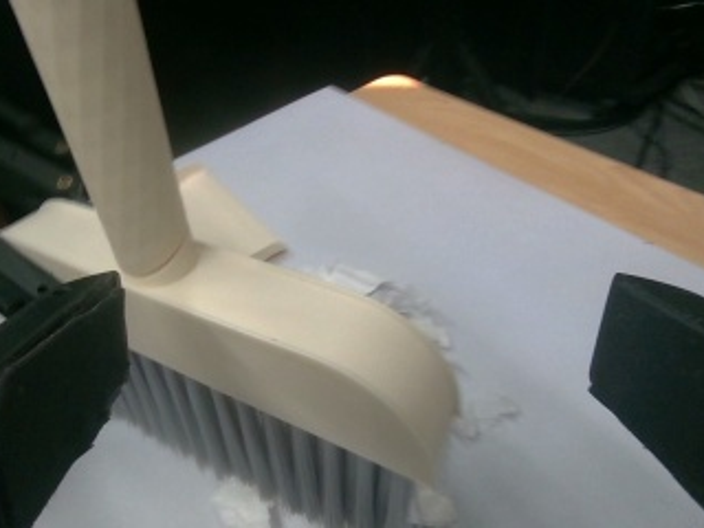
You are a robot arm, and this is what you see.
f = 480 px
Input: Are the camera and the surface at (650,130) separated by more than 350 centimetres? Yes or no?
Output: no
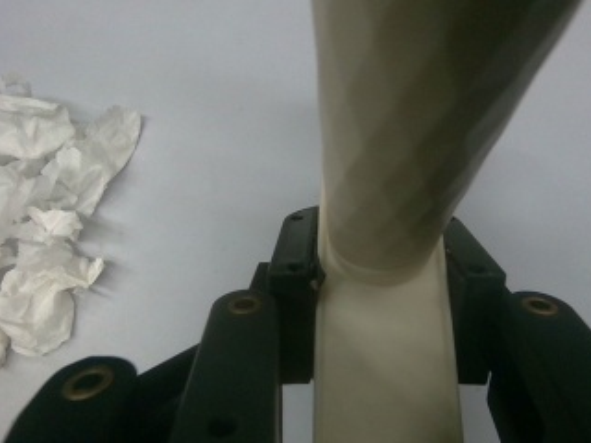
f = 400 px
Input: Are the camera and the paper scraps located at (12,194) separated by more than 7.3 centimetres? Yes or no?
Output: yes
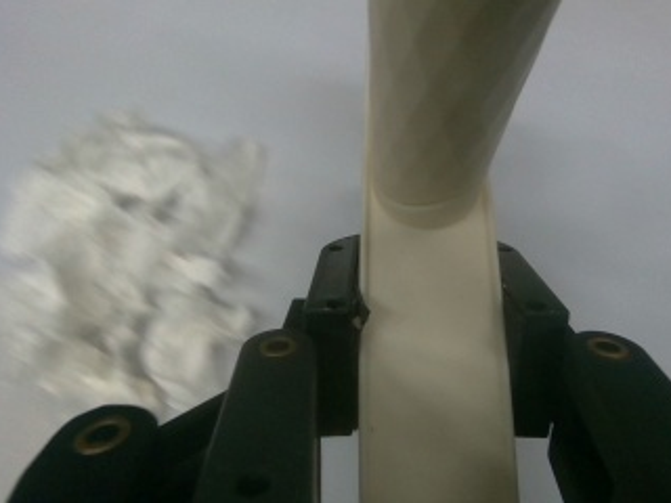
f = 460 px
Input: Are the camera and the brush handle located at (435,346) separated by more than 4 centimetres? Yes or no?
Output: yes
